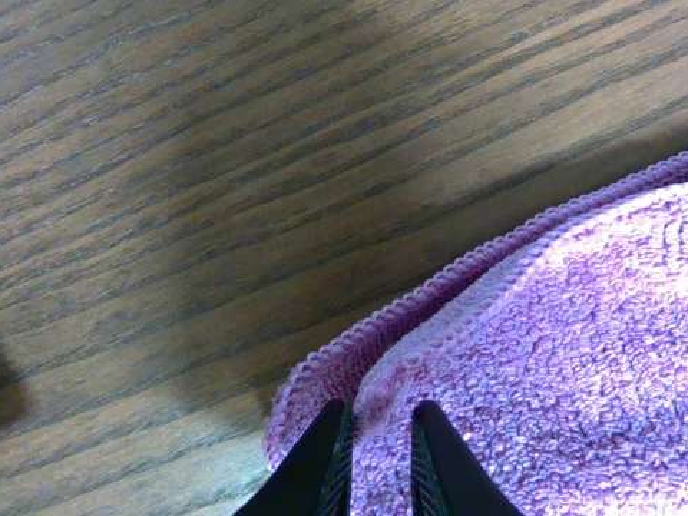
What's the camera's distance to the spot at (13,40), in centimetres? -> 11.4
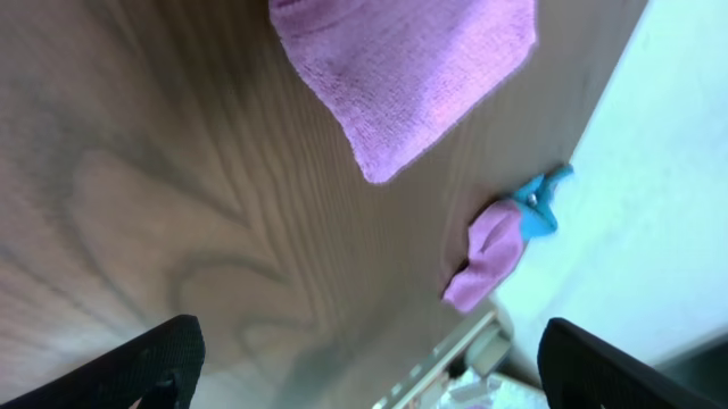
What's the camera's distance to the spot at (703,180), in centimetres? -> 52.9
